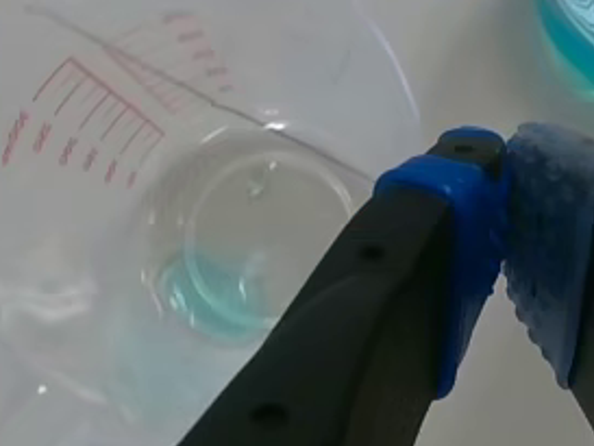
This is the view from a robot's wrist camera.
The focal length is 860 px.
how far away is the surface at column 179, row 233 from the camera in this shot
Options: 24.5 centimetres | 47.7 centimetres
24.5 centimetres
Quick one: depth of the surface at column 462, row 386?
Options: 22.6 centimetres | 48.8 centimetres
22.6 centimetres
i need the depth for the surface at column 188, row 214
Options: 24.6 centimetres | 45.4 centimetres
24.6 centimetres
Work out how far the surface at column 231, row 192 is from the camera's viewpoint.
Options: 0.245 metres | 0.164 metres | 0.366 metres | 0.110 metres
0.245 metres
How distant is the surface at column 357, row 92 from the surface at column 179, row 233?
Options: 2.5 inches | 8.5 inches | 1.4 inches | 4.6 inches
2.5 inches
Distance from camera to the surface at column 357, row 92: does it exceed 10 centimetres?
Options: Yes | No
Yes
